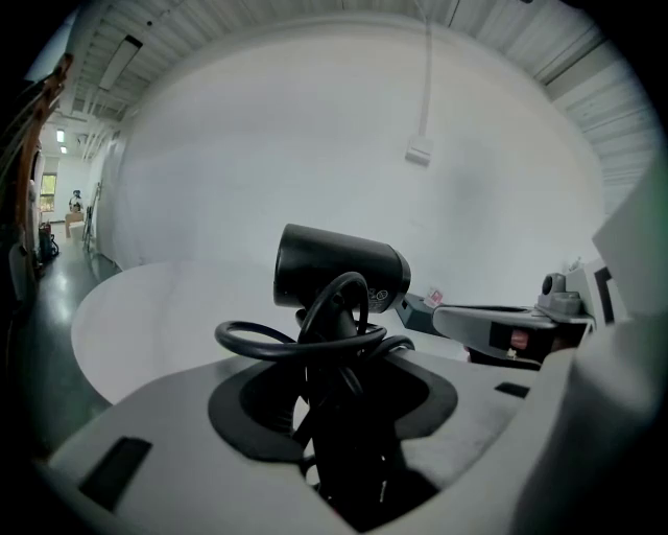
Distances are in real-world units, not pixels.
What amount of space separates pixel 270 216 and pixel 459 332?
633 mm

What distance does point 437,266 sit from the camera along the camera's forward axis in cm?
53.0

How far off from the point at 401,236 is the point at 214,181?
84.3cm

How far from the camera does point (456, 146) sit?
1.417 ft

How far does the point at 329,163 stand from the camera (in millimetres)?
510

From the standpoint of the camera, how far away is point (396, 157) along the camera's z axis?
477mm

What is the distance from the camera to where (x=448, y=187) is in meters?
0.472

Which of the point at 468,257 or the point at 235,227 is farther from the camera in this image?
the point at 235,227

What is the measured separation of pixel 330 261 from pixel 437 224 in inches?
22.12

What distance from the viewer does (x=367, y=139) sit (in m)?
0.476

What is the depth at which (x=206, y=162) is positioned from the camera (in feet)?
1.833

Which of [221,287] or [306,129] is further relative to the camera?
[306,129]

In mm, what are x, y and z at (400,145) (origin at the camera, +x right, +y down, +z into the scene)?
(241, -444, 466)

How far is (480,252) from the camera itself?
0.495 metres

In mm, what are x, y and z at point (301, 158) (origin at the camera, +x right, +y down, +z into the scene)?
(-123, -410, 517)

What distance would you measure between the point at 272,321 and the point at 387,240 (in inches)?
17.42

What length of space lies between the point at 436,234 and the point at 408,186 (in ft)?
0.660

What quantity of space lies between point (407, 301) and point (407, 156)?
0.506 meters

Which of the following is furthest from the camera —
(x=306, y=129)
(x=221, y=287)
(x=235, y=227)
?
(x=235, y=227)

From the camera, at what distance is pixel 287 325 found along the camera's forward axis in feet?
1.069

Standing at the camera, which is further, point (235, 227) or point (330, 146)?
point (235, 227)

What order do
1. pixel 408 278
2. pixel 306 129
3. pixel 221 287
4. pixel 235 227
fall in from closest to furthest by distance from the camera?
pixel 408 278
pixel 221 287
pixel 306 129
pixel 235 227

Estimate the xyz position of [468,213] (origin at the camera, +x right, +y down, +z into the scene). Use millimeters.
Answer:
(511, -205, 478)
